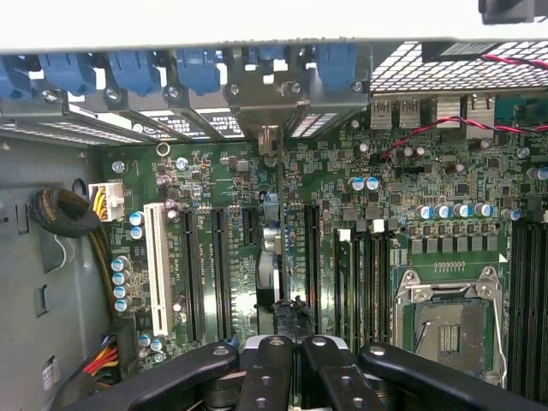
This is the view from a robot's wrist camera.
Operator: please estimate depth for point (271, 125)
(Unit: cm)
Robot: 16 cm.
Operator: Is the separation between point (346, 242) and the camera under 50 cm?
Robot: Yes.
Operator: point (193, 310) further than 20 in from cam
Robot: No.
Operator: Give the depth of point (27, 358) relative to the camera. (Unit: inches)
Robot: 6 in.
